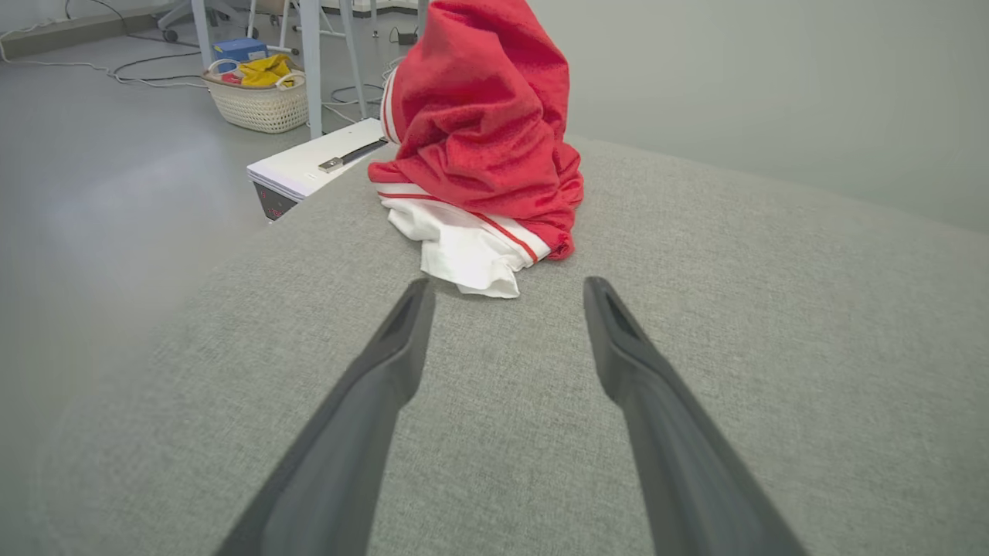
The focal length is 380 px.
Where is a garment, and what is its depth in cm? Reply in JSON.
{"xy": [483, 131], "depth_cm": 22.2}
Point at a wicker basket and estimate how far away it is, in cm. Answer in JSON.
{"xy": [259, 104], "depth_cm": 110.7}
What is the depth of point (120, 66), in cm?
161.9
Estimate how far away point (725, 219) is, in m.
0.306
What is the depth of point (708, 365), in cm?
20.3
